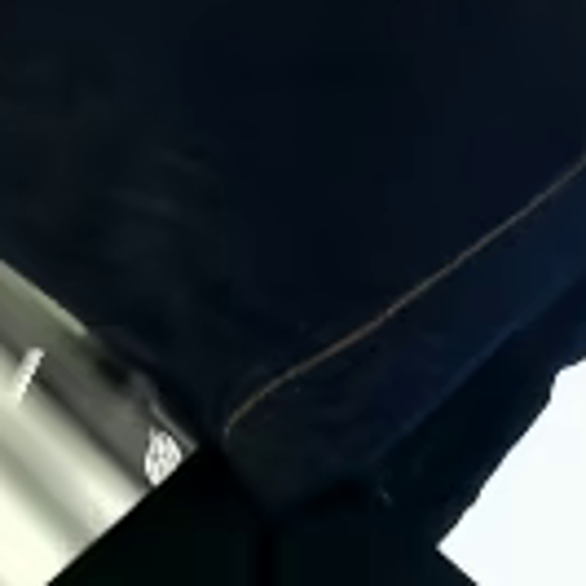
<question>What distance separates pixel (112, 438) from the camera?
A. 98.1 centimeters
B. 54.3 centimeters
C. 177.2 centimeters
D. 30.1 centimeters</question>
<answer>B. 54.3 centimeters</answer>
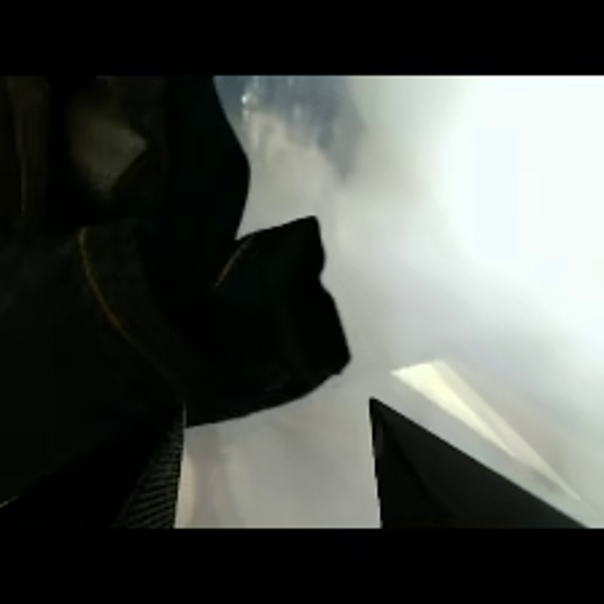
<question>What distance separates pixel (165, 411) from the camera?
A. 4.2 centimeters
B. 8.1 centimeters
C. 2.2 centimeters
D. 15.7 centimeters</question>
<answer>D. 15.7 centimeters</answer>
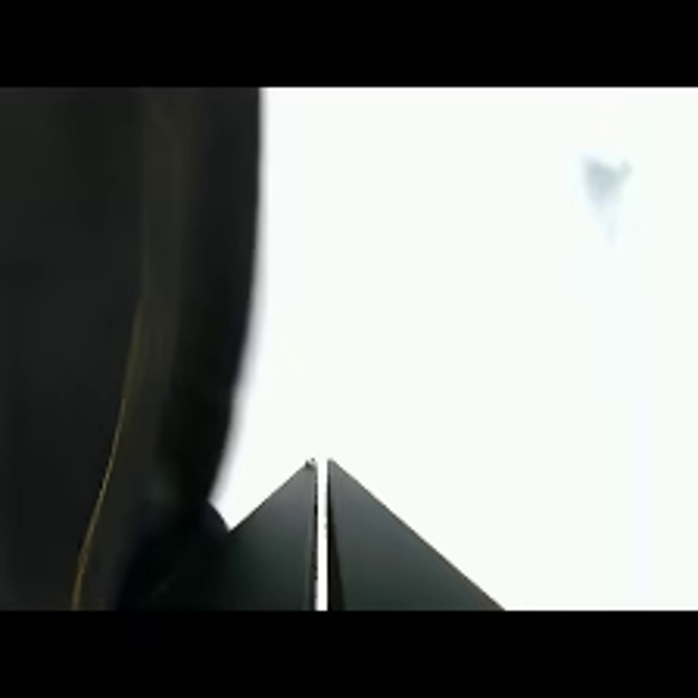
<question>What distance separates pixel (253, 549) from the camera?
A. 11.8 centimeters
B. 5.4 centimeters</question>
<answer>A. 11.8 centimeters</answer>
